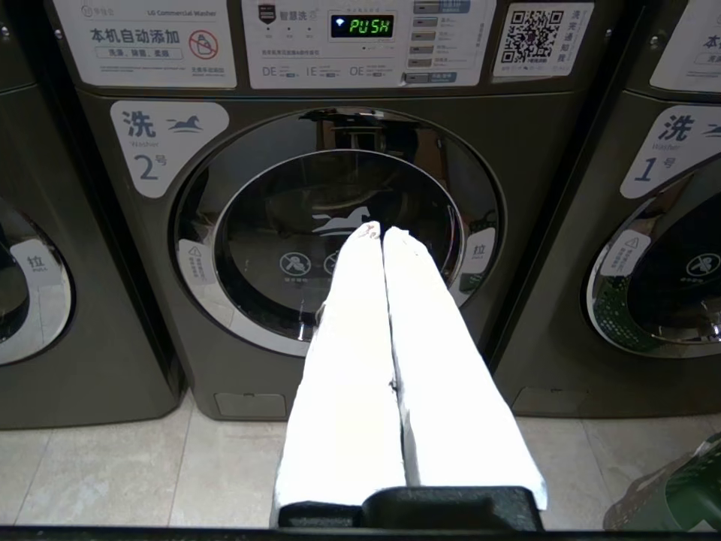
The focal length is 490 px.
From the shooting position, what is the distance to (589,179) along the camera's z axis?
76.0 cm

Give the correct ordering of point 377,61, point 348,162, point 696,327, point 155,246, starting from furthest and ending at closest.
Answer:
point 696,327, point 155,246, point 348,162, point 377,61

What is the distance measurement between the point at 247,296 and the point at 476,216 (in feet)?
1.364

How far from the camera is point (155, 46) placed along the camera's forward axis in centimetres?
54.5

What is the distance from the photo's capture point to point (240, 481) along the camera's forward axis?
3.676 feet

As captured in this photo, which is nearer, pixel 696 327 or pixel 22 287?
pixel 22 287

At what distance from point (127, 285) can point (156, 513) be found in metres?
0.543

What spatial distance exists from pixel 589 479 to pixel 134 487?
1.055 metres

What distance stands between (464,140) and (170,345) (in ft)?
2.631

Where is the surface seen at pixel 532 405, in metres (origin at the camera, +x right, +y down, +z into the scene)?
(0.416, 0.328, 1.218)

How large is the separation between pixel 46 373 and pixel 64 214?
1.489 feet

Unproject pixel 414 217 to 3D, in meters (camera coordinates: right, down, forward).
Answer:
(0.084, -0.084, 0.786)

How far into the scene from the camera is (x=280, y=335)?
94.2 centimetres

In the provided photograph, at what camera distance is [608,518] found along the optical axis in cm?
110.6

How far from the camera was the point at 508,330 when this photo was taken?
105.9cm

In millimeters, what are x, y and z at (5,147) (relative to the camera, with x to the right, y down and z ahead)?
(-472, -163, 630)

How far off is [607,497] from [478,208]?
813 millimetres

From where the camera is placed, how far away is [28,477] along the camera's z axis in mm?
1093

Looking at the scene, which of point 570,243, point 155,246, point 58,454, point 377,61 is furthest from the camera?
point 58,454

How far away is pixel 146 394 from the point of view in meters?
1.111

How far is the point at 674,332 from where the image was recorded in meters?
0.999

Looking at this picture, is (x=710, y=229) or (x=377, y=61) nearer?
(x=377, y=61)

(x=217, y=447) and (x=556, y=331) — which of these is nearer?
(x=556, y=331)
